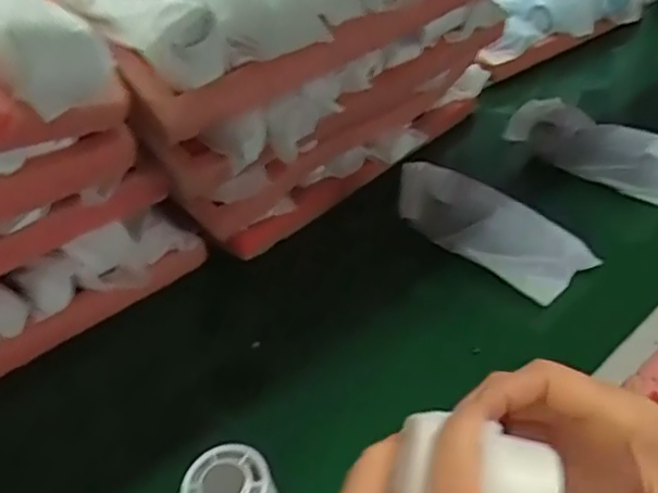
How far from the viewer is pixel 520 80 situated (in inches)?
43.85

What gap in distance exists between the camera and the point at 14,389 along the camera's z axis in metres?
0.667

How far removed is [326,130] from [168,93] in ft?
0.631

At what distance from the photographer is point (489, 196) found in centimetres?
65.0

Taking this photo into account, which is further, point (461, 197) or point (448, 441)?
point (461, 197)

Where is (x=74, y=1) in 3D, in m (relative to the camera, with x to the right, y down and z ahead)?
(-0.211, -0.203, 0.559)

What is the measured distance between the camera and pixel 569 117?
79.6cm

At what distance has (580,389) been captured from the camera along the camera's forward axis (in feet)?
0.913

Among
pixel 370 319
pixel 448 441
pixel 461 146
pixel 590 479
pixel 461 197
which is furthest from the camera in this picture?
pixel 461 146

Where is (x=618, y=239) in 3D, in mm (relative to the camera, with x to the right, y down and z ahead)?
(342, -8, 774)

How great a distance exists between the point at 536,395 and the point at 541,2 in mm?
988

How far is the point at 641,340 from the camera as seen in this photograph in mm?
560

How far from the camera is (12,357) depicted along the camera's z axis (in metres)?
0.562

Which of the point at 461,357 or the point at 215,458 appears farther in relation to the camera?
the point at 461,357

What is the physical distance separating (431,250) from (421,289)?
0.044 m

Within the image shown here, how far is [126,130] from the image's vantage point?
530 millimetres

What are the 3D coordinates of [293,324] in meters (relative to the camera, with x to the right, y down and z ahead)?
(-0.040, 0.087, 0.747)

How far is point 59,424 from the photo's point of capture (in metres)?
0.686

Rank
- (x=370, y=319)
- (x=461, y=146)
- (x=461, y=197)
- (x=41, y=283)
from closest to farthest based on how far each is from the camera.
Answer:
(x=41, y=283), (x=461, y=197), (x=370, y=319), (x=461, y=146)

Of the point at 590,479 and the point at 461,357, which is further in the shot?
the point at 461,357

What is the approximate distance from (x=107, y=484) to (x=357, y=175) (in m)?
0.424

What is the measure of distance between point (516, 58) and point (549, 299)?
22.98 inches

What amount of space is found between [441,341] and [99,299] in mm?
333
